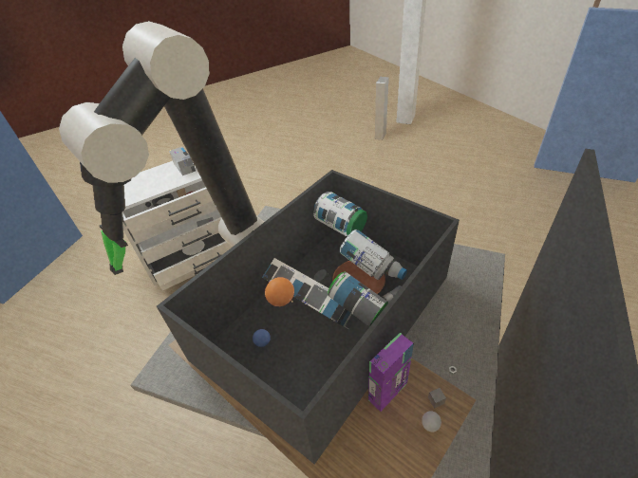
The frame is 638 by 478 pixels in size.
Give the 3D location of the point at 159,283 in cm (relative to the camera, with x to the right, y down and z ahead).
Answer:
(-76.5, 21.4, 199.9)

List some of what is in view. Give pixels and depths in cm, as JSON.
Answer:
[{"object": "jar", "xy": [366, 254], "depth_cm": 100.4}, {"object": "block", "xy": [437, 397], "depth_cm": 85.4}, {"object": "ball", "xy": [261, 338], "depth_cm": 98.5}]

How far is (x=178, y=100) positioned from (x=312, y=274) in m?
0.591

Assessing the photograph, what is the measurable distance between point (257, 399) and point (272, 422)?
8.0cm

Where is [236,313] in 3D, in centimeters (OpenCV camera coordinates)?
(-21.3, 19.6, 107.0)

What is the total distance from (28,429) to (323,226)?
1471mm

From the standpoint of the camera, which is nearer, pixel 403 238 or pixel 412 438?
pixel 412 438

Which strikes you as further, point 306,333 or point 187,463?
point 187,463

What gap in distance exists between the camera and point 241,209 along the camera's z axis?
1017 millimetres

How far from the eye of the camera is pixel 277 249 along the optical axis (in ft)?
3.614

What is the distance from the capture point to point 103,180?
0.734 meters

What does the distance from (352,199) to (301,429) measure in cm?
66.5

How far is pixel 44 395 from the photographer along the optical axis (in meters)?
1.772

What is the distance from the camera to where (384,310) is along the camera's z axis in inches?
31.43

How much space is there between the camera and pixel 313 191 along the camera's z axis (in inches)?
44.32

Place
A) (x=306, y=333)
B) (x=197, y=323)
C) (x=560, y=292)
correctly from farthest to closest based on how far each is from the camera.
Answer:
(x=306, y=333)
(x=197, y=323)
(x=560, y=292)

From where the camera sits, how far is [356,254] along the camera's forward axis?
1.013 meters

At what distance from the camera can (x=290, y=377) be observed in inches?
37.19
